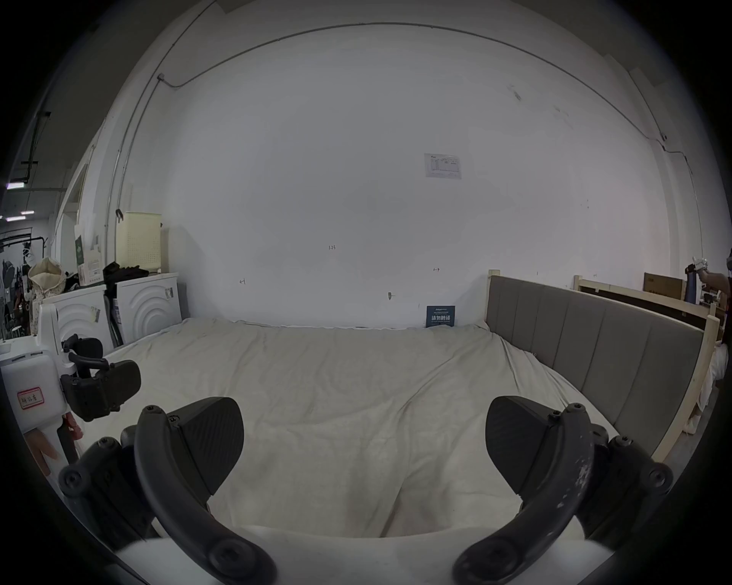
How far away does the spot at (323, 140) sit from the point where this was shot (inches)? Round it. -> roughly 44 in
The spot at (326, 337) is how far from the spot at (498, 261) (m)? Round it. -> roughly 1.10 m
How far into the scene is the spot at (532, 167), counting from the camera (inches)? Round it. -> roughly 41 in
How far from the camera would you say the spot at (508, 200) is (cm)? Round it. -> roughly 110 cm
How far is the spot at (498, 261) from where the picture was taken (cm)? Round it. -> roughly 117 cm
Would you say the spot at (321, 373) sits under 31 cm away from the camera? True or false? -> false
